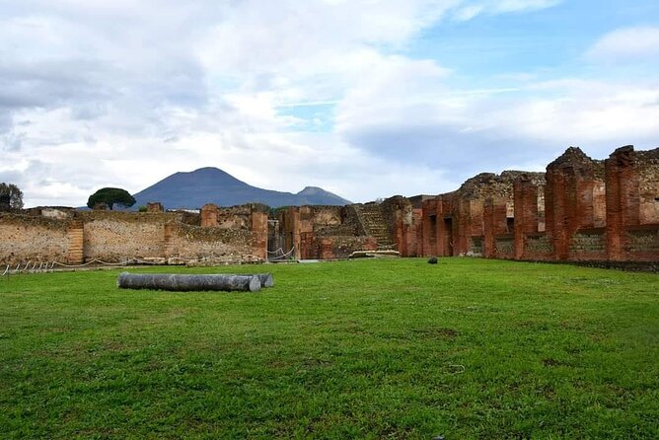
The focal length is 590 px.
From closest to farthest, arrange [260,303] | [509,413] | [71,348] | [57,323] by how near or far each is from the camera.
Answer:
[509,413] < [71,348] < [57,323] < [260,303]

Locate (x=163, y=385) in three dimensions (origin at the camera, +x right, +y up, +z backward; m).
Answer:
(-1.60, -1.59, -5.72)

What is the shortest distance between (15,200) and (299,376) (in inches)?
2576

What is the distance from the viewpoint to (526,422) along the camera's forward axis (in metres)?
4.68

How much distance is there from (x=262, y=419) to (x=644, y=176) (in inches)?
926

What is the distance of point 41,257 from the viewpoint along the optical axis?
26.8 m

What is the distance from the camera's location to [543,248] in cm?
2108

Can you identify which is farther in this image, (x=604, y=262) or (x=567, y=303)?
(x=604, y=262)

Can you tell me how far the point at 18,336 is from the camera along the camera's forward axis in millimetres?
7789

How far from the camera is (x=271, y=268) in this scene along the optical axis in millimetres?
20625

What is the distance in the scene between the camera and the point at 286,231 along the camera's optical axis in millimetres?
42594

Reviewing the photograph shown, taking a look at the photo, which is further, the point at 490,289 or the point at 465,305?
the point at 490,289

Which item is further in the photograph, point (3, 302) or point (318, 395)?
point (3, 302)

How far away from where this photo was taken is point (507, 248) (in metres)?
23.7

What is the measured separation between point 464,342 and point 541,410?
2.01 m

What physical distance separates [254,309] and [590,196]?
44.6 ft

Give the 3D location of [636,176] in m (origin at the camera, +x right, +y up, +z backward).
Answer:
(8.83, 1.26, -17.05)

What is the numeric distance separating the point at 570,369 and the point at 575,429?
1.32m

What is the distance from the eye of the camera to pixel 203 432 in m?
4.79

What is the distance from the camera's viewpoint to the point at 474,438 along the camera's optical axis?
4.50m

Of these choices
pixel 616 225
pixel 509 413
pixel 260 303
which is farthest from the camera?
pixel 616 225

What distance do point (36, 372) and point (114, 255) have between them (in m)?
25.3

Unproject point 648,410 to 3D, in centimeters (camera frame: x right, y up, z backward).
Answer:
(257, -154, -478)
